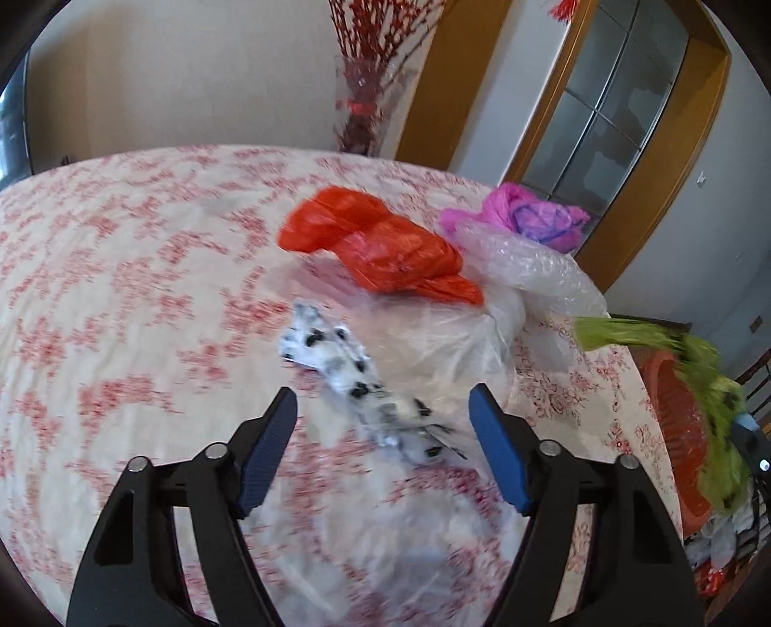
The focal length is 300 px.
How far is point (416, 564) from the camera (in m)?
0.101
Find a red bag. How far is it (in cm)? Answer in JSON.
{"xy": [386, 253], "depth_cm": 17.0}
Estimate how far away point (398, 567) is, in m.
0.099
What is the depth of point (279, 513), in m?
0.104
